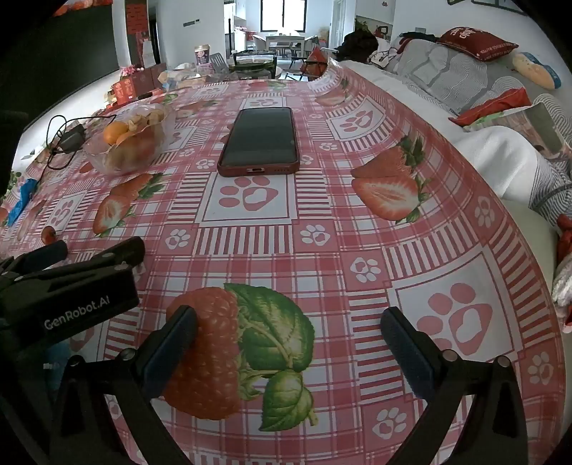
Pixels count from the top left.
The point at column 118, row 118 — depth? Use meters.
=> That's 0.351 m.
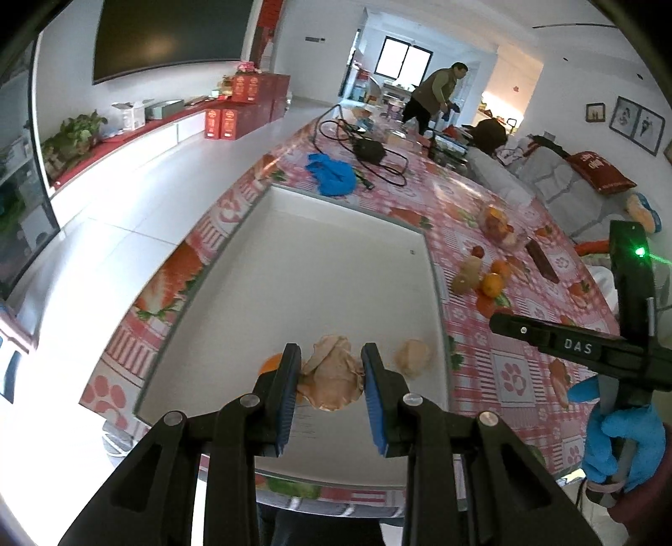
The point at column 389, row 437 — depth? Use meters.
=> That's 0.064 m.
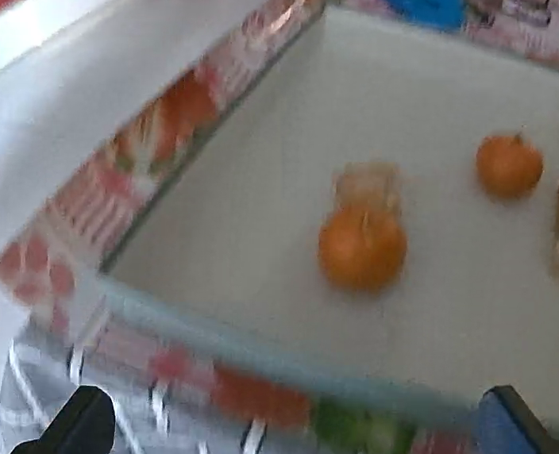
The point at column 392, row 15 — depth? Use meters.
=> That's 0.439 m.
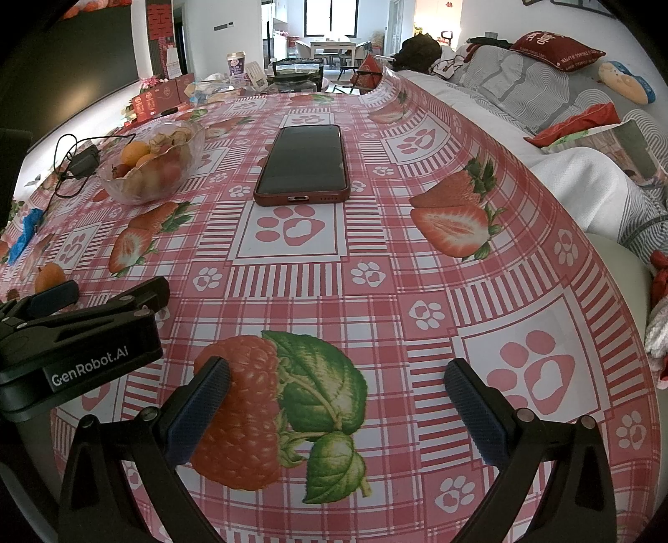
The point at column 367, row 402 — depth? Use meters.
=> That's 0.106 m.
